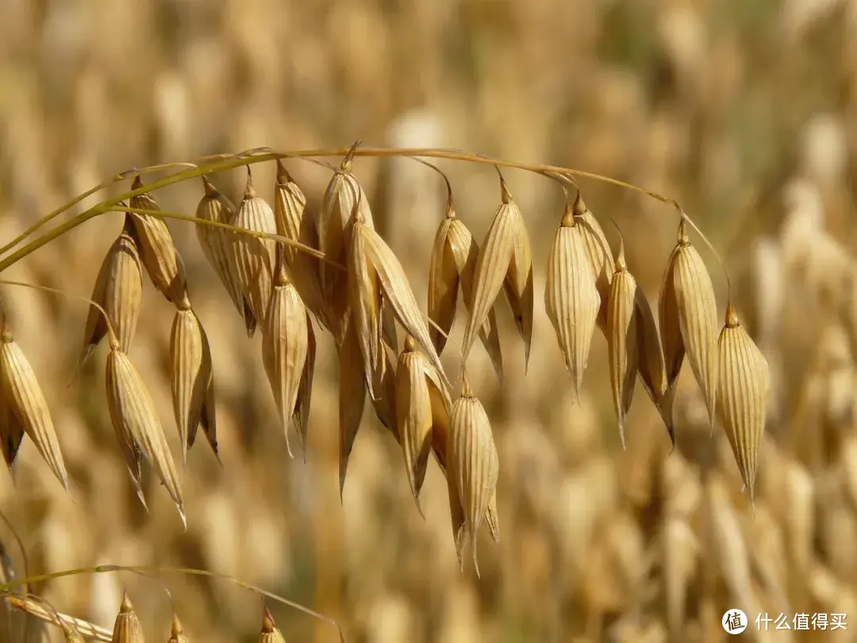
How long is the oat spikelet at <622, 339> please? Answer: Around 0.9 inches
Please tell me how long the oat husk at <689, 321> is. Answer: Around 0.9 inches
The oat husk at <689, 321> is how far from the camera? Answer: Around 6.2 inches
